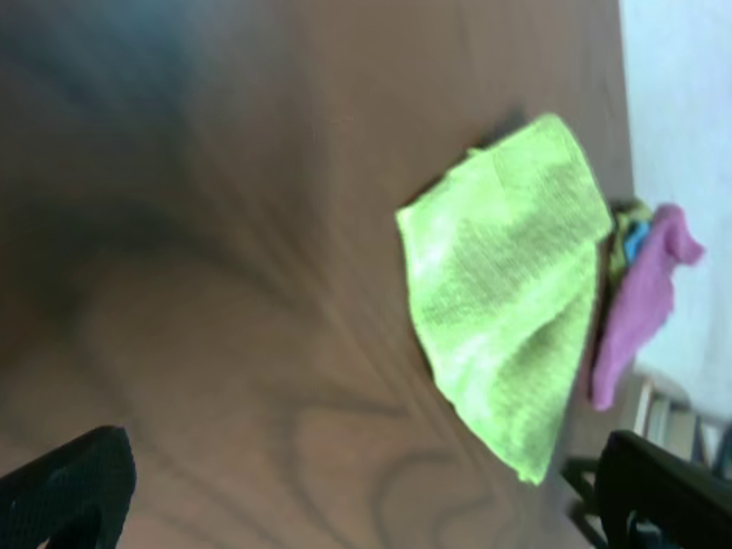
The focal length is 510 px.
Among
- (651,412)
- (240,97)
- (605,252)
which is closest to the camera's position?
(240,97)

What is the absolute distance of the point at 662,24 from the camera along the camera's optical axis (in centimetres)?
59.5

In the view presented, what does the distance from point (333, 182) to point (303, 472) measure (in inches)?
4.84

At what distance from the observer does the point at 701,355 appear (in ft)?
3.825

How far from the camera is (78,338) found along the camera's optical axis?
131mm

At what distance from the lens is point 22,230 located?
0.117m

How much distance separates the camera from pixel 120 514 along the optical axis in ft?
0.302

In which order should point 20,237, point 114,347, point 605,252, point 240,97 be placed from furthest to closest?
point 605,252 → point 240,97 → point 114,347 → point 20,237

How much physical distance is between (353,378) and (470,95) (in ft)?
0.573

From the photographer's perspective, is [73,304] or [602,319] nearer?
[73,304]

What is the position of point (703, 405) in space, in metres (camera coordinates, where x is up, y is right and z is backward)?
(-0.347, 0.897, -1.341)

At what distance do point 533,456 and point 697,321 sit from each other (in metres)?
0.879

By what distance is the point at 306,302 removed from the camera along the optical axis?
0.663ft

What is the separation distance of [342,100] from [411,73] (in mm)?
54

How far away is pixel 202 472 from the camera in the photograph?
6.74 inches

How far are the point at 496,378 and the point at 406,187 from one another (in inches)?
6.28

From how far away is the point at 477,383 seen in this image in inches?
12.58

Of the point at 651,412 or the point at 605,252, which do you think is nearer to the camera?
the point at 605,252

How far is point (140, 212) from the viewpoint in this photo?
5.54 inches

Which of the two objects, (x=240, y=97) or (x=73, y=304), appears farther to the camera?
(x=240, y=97)

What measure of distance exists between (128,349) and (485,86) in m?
0.255

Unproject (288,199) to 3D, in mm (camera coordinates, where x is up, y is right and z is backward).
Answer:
(28, -29, -186)

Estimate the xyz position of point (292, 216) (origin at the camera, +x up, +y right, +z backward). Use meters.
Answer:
(0.022, -0.028, -0.190)
